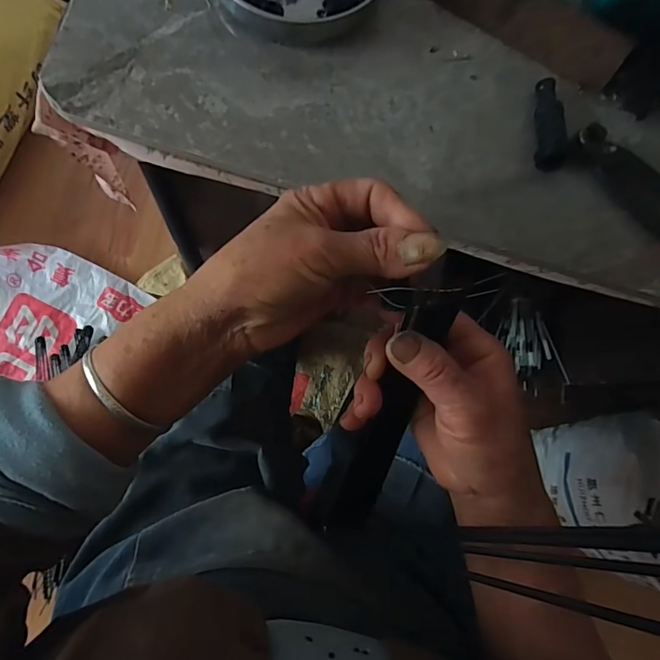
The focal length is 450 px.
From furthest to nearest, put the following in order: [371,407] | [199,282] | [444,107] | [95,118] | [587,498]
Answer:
[587,498] → [444,107] → [95,118] → [371,407] → [199,282]

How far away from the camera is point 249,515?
15.22 inches

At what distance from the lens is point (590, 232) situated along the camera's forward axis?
36.5 centimetres

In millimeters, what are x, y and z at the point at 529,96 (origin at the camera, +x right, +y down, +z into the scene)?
(150, -179, 371)

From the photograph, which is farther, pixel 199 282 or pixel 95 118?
pixel 95 118

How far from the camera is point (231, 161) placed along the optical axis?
32.4cm

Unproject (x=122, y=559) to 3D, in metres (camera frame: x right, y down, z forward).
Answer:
(-0.174, 0.191, 0.355)

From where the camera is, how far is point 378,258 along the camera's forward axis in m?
0.223

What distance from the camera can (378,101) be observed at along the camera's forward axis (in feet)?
1.157

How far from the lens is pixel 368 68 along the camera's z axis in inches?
14.02

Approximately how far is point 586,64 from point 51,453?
45.0 cm

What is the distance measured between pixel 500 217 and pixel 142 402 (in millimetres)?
281

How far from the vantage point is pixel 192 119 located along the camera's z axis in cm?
32.5

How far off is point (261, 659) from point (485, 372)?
187mm

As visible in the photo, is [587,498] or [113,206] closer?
[587,498]

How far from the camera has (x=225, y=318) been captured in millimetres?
213

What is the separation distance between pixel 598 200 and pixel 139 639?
1.342 ft

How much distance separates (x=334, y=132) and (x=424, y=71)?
8.9 centimetres

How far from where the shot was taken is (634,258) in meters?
0.366

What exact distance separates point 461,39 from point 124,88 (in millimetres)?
263

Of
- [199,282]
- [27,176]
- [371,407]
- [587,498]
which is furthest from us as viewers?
[27,176]

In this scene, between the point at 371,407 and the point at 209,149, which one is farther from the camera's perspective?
the point at 209,149

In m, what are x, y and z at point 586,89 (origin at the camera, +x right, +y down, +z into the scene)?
(0.197, -0.187, 0.383)
